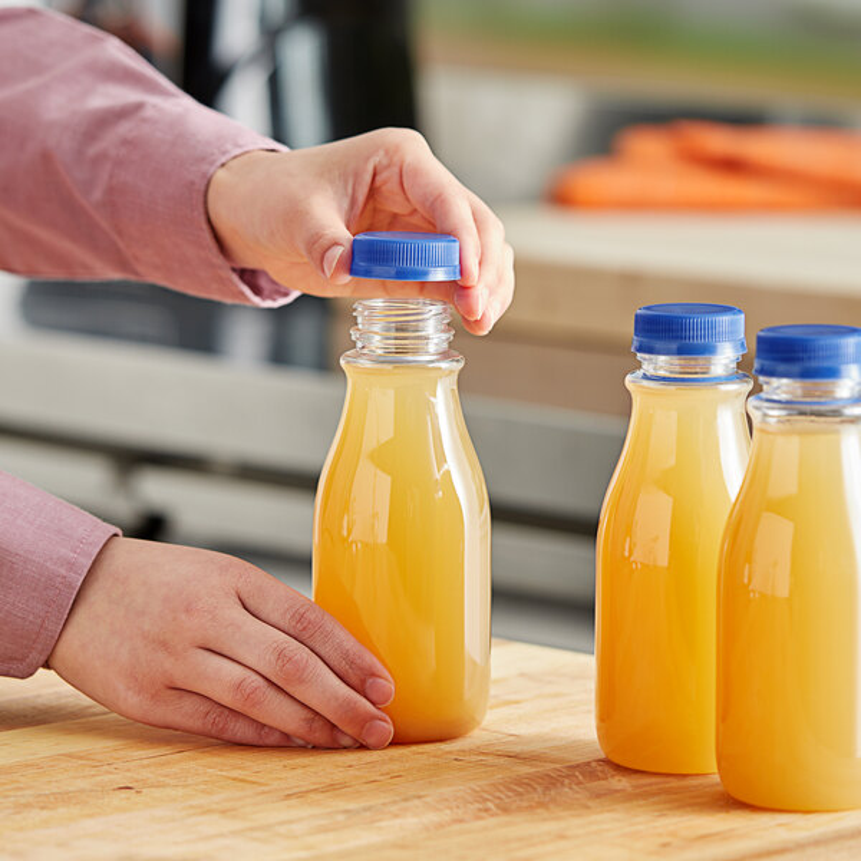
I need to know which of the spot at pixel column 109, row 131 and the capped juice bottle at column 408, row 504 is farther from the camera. My answer is the spot at pixel column 109, row 131.
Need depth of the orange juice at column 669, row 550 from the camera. I'd estimate 92.2 cm.
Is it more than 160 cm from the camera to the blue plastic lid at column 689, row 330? No.
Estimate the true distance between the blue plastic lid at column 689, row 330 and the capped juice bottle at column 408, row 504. The distance is about 13.0 cm.
